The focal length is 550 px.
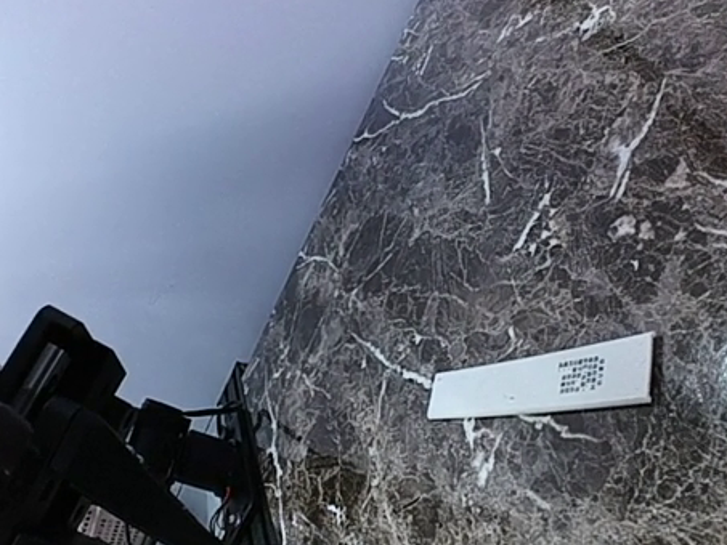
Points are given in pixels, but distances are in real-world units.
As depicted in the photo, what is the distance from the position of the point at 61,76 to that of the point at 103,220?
0.663 feet

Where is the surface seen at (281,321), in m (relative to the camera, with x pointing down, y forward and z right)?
(0.060, 0.662, -0.100)

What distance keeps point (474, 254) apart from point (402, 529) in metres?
0.17

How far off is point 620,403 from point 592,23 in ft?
0.80

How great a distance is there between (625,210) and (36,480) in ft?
0.85

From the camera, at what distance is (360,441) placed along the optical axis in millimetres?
381

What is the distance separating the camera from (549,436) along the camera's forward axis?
23.3 centimetres

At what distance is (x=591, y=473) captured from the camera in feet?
0.67

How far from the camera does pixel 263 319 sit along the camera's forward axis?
763 mm

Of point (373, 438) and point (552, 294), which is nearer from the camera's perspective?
point (552, 294)

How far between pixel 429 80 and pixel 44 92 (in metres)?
0.48

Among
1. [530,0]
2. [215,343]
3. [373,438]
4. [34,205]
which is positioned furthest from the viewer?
[215,343]

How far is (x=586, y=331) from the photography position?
0.783 ft

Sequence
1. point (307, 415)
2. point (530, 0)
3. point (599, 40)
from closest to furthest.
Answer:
point (599, 40), point (530, 0), point (307, 415)

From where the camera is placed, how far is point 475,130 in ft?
1.33

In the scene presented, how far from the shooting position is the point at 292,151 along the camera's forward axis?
71.4 centimetres

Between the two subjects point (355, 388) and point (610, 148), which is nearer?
point (610, 148)

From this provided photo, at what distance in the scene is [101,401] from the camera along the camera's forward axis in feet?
0.55

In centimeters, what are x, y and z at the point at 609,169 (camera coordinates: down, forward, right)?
(-5.3, 26.2, 12.7)

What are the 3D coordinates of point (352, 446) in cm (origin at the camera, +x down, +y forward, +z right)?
(12.6, 38.7, -0.7)

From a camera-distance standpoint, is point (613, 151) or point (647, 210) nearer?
point (647, 210)

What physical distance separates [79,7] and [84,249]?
12.83 inches

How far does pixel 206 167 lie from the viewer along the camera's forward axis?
0.69 m
